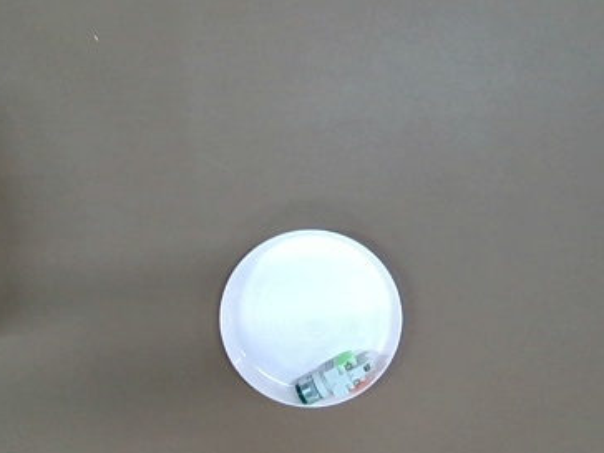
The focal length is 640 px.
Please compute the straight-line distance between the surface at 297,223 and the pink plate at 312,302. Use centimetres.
around 8.3 centimetres
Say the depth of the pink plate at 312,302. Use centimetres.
around 65.8 centimetres
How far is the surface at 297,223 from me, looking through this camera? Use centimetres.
around 65.4 centimetres
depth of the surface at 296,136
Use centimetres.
around 64.5 centimetres
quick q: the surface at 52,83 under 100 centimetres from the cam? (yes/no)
yes
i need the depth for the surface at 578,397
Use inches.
around 26.2 inches
